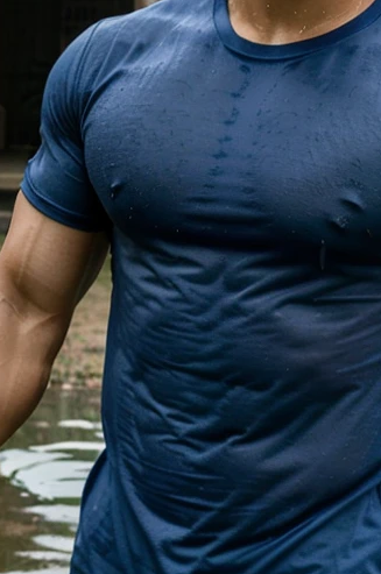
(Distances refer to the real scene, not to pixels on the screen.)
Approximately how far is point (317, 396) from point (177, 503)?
0.25m

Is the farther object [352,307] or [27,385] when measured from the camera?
[27,385]

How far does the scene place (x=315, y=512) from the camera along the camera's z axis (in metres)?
1.92

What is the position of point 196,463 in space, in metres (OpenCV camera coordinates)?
(0.01, 0.24, 1.94)

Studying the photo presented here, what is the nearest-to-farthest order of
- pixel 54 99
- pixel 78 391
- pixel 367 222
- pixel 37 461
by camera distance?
1. pixel 367 222
2. pixel 54 99
3. pixel 37 461
4. pixel 78 391

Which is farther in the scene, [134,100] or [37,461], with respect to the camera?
[37,461]

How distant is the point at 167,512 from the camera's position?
1.98 meters

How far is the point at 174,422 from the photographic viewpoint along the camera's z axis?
198cm

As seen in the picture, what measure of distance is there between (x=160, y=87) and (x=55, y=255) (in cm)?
35

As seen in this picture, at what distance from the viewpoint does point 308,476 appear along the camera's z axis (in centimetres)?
190

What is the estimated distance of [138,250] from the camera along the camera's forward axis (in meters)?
2.08

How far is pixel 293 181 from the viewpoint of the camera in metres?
1.89

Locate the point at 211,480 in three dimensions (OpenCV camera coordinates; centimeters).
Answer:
(3, 26, 193)

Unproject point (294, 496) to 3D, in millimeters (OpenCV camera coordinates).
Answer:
(140, 283, 1900)

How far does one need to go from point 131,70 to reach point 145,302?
1.15 ft

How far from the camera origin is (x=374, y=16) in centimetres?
200

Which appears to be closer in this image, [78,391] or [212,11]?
[212,11]

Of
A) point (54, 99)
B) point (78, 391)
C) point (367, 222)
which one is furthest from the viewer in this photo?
point (78, 391)

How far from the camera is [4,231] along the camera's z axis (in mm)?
12906

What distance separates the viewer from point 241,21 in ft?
6.84

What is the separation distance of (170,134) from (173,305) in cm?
24

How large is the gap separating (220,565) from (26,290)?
60 cm

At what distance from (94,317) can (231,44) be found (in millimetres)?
7724
